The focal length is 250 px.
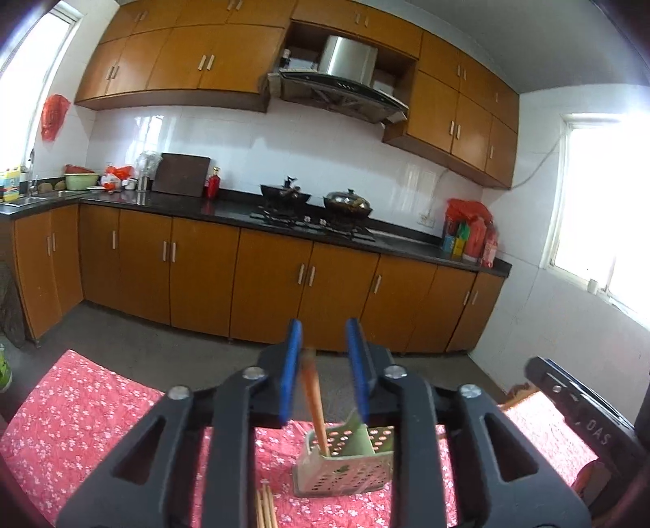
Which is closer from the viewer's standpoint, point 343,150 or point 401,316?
point 401,316

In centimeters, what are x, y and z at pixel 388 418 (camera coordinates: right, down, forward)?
(1.9, 4.5, 6.2)

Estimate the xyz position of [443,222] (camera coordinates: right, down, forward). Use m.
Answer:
(1.051, -0.374, 2.006)

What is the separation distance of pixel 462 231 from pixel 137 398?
220.7 centimetres

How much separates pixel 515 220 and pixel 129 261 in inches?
108.28

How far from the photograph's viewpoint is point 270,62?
109.9 cm

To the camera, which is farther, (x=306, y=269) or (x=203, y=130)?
(x=203, y=130)

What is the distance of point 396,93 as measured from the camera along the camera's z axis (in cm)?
151.8

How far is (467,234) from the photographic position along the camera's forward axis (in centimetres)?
178.0

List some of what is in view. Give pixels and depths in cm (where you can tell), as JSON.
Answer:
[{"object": "red flowered tablecloth", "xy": [81, 423]}, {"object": "wooden chopstick", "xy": [315, 406]}, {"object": "stove", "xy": [314, 222], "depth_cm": 144.5}, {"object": "pale green perforated utensil holder", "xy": [345, 467], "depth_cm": 18.5}]

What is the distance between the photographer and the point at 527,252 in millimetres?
1435

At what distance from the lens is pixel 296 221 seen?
138.6 cm

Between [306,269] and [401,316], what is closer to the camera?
[306,269]

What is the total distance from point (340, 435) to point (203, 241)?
46.29 inches

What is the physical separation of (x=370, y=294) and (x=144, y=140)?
80.20 inches

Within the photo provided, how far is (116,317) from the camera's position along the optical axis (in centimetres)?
119.4

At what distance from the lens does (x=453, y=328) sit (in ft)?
5.437

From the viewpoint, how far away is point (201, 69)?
102.7 centimetres
